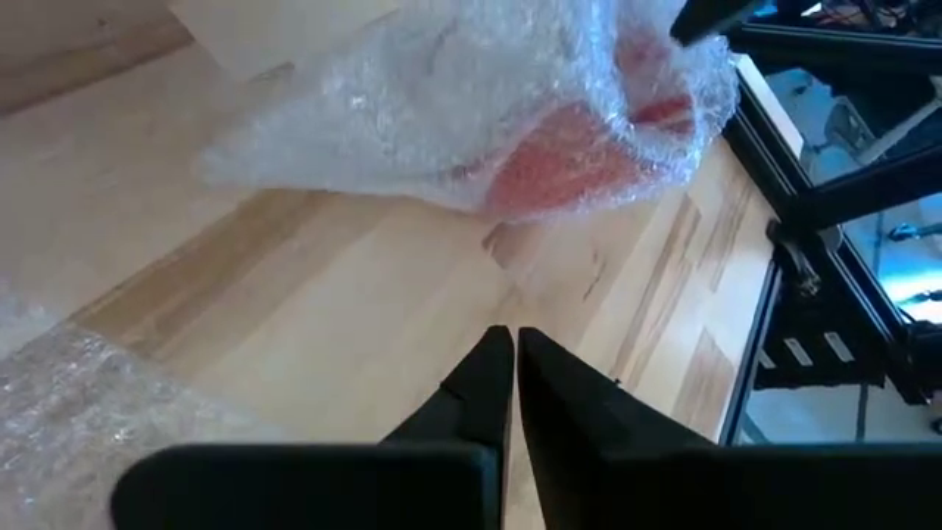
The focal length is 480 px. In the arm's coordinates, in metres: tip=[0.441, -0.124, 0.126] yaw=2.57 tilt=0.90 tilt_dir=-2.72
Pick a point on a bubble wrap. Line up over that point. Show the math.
Bubble wrap: at (93, 411)
Where the gripper would land: (336, 400)
Gap right in the picture ≈ -0.084 m
Gap up in the picture ≈ -0.008 m
Picture right, in the arm's axes = (cos(yaw), sin(yaw)) = (cos(2.57), sin(2.57)) = (-0.841, 0.541)
Picture up, in the arm's axes = (-sin(yaw), cos(yaw)) = (-0.541, -0.841)
Move = gap right * picture right + gap up * picture up = -0.084 * (-0.841, 0.541) + (-0.008) * (-0.541, -0.841) = (0.075, -0.039) m
New position = tip + move = (0.441, -0.124) + (0.075, -0.039) = (0.516, -0.163) m
Length of the move = sqrt(0.075^2 + (-0.039)^2) = 0.085 m
Already lined up (within 0.02 m)? 0.085 >= 0.02, so no
